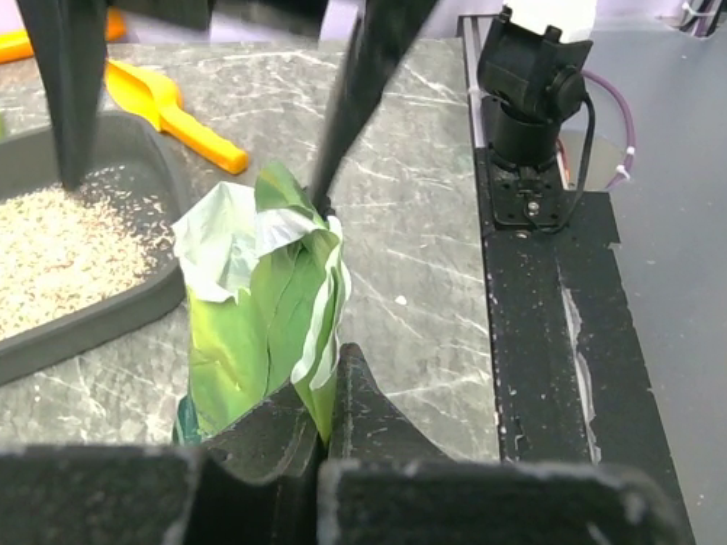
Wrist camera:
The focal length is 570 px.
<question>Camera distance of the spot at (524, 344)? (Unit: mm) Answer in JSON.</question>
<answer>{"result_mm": 457}</answer>
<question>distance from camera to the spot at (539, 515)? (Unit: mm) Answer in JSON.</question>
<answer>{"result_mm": 32}</answer>
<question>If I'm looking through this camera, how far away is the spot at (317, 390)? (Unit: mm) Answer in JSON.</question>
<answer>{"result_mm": 107}</answer>
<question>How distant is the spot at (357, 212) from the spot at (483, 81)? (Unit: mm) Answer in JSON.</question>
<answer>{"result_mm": 166}</answer>
